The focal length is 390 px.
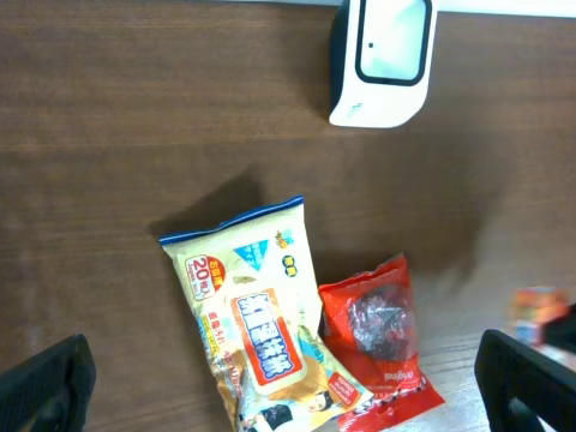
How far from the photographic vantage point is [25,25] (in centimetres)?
36.3

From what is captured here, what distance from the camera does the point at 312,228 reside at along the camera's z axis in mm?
413

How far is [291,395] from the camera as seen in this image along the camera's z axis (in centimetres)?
33.7

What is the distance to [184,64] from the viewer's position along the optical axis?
395 mm

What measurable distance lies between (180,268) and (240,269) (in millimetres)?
56

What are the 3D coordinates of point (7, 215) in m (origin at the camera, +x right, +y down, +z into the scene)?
(-0.251, -0.001, 0.346)

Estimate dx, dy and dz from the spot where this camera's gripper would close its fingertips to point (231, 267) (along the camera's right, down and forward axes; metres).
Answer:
(-0.050, 0.012, 0.256)

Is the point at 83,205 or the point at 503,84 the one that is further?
the point at 503,84

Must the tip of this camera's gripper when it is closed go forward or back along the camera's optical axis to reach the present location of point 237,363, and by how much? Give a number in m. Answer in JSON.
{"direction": "forward", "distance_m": 0.251}

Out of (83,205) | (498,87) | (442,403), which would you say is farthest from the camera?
(498,87)

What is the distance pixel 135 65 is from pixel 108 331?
258mm

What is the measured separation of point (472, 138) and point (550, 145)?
0.120 meters

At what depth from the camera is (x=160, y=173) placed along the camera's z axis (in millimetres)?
381

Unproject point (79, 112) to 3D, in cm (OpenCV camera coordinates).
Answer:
(-19.8, -9.8, 36.8)

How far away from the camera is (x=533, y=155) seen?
493mm

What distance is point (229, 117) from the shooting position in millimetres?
402

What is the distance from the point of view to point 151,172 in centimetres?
37.9

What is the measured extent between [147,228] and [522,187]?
44.5cm

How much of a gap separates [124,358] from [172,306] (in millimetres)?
62

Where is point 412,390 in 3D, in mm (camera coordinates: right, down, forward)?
(125, 176, 391)

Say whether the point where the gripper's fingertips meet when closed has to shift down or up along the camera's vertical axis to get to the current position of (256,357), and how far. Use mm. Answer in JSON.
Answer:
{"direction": "down", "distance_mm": 93}

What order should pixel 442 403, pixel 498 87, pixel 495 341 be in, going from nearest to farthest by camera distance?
pixel 495 341, pixel 442 403, pixel 498 87

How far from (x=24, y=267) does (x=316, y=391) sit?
282mm

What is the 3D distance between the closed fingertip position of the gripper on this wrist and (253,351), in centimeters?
27.3

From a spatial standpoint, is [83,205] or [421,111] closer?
[83,205]

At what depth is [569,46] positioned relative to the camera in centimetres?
52.4

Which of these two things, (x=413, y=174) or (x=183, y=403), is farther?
(x=413, y=174)
